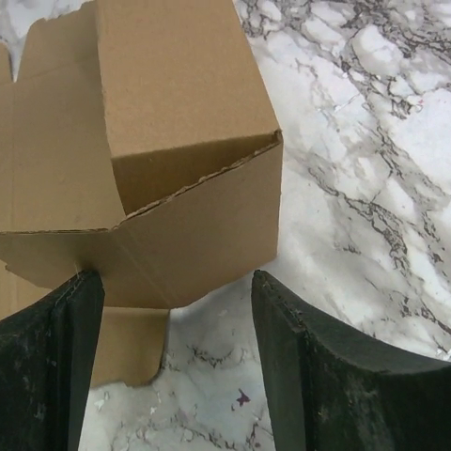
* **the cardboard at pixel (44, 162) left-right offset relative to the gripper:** Left 3.3in.
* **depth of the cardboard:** 10.0in.
